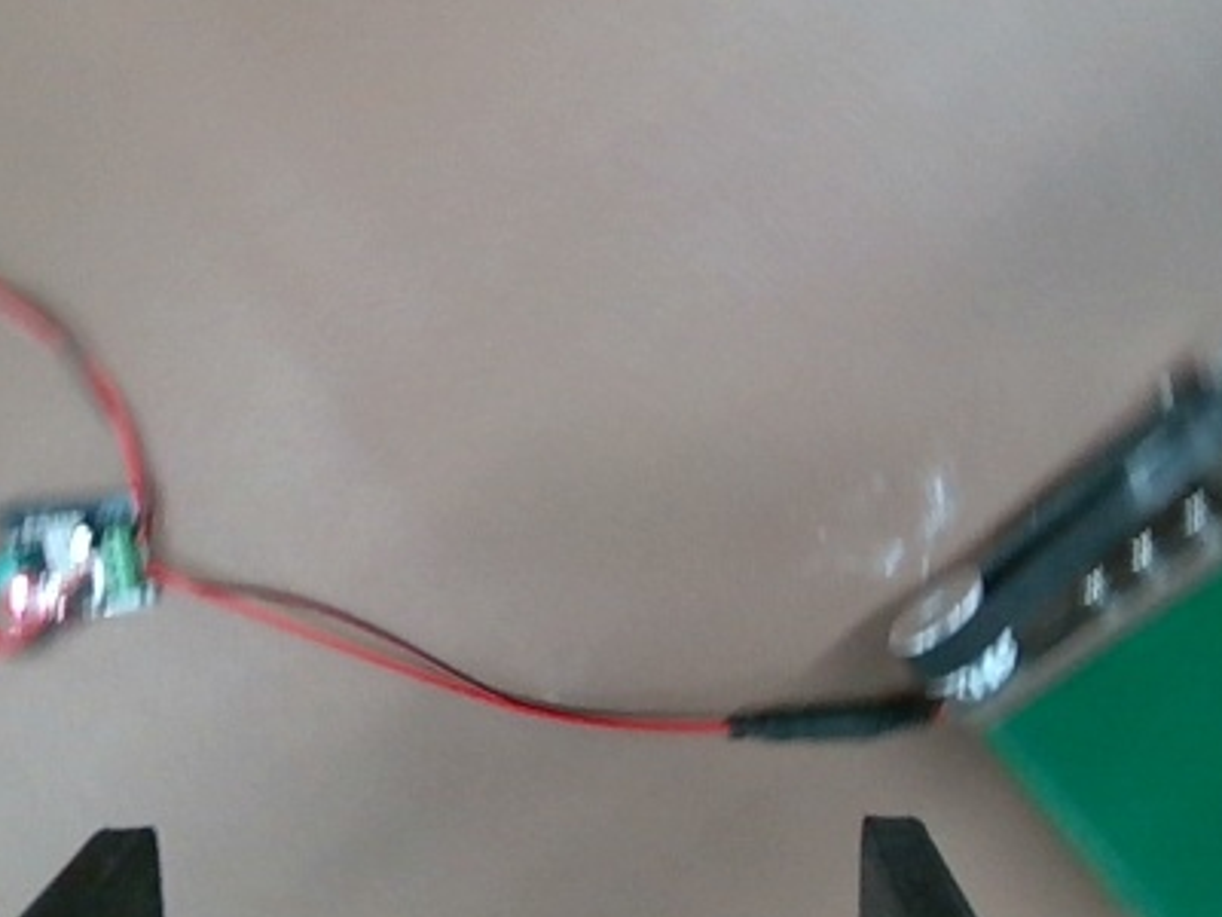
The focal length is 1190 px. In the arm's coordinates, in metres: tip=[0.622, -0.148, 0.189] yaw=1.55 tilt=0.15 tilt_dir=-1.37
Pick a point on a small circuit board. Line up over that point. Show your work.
Small circuit board: at (71, 557)
Spot straight below the gripper: (652, 529)
Error right in the picture ≈ -0.182 m
Error up in the picture ≈ -0.009 m
Picture right, in the arm's axes = (cos(yaw), sin(yaw)) = (cos(1.55), sin(1.55)) = (0.021, 1.000)
Picture up, in the arm's axes = (-sin(yaw), cos(yaw)) = (-1.000, 0.021)
Move = error right × picture right + error up × picture up = -0.182 × (0.021, 1.000) + (-0.009) × (-1.000, 0.021) = (0.005, -0.182) m
Goal = tip + move = (0.622, -0.148) + (0.005, -0.182) = (0.627, -0.330) m
Distance to move = √(0.005² + (-0.182)²) = 0.182 m
Lined up before the move (within 0.02 m)? 0.182 ≥ 0.02, so no
